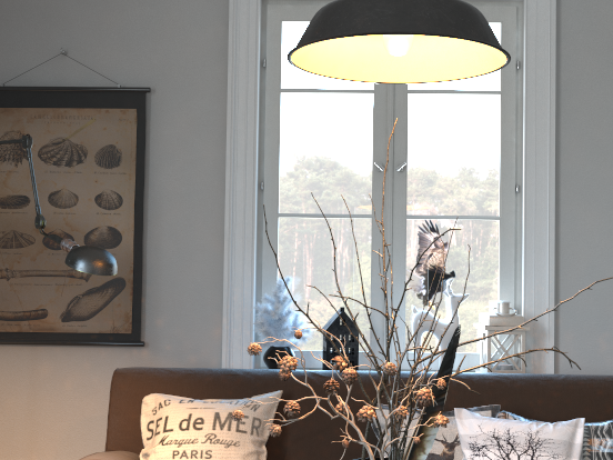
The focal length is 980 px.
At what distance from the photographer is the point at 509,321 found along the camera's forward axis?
4063 millimetres

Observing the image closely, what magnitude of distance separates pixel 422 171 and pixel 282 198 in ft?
2.07

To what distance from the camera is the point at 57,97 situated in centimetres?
441

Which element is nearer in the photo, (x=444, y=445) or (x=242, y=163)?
(x=444, y=445)

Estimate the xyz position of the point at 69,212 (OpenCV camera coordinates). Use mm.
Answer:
(-1036, -75, 4383)

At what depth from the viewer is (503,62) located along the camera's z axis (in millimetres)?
2230

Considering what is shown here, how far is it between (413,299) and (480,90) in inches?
38.2

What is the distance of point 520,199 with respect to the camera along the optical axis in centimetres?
432

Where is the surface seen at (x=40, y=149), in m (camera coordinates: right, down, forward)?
(-1.17, -0.35, 4.41)

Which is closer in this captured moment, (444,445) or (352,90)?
(444,445)

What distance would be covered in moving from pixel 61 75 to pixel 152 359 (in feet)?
4.36

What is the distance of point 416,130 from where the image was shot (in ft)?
14.3

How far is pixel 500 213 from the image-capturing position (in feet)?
14.1

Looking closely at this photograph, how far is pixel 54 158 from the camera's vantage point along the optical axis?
4.40 metres

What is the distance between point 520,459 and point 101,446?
195 centimetres

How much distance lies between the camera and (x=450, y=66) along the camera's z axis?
240cm

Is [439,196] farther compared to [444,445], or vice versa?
[439,196]

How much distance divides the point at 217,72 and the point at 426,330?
147 cm

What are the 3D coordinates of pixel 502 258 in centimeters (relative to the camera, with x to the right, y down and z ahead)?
(86, 12, 429)

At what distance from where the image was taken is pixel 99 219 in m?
4.37

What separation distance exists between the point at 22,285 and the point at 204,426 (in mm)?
1333
